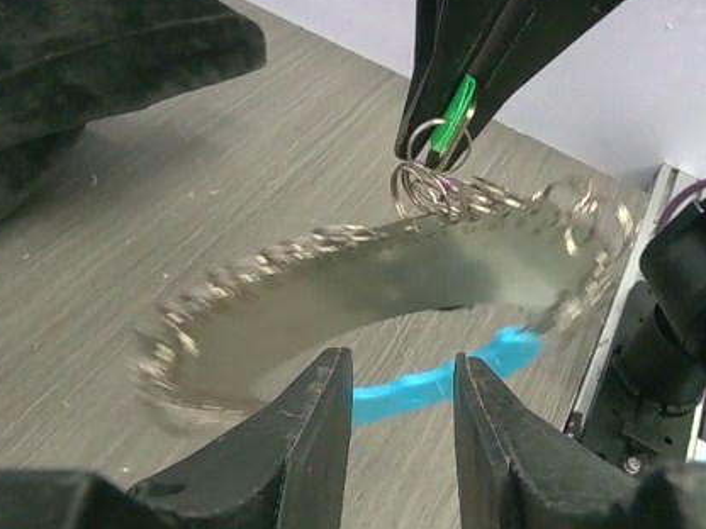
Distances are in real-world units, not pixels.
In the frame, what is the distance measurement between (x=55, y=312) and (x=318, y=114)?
0.31m

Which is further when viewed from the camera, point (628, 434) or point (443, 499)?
point (628, 434)

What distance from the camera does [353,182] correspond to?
0.58 meters

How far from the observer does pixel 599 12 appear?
15.9 cm

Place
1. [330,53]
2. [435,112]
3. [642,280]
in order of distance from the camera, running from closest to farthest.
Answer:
[435,112] → [642,280] → [330,53]

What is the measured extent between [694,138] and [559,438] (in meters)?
0.68

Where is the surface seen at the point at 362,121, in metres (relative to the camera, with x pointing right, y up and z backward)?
(0.010, 0.138, -0.652)

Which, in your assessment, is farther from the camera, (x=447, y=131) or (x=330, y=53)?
(x=330, y=53)

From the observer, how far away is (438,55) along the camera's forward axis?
18.0 cm

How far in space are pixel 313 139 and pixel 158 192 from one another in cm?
15.3

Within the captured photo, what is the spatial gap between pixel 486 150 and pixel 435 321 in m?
0.24

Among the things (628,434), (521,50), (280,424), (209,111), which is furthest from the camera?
(209,111)

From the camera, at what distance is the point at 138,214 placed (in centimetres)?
51.4

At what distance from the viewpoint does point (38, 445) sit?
379 millimetres

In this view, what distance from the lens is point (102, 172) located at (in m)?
0.54

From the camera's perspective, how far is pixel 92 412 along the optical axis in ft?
1.30

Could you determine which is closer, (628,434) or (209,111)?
(628,434)

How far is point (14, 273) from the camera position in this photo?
1.497ft

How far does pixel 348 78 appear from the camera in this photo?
70.2 cm

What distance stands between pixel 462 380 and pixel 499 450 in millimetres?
36

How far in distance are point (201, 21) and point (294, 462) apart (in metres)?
0.43

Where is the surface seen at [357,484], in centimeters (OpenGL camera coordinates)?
(0.3, -13.0, -39.1)

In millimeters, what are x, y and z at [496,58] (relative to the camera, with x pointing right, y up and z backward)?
(39, 55, -178)
